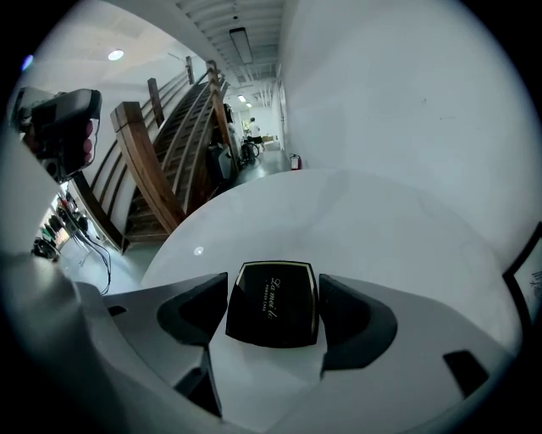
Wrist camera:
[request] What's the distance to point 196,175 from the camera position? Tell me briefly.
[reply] Maybe 1.45 m.
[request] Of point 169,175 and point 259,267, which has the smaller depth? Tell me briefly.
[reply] Going with point 259,267.
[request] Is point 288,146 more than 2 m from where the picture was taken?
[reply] Yep
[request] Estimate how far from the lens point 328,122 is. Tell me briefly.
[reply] About 0.69 m.
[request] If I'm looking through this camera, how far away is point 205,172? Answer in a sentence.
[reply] The depth is 1.68 m.
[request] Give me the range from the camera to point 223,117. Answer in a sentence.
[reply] Point 223,117 sits about 2.05 m away.
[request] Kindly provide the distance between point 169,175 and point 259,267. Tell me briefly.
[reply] Estimated: 1.38 m.
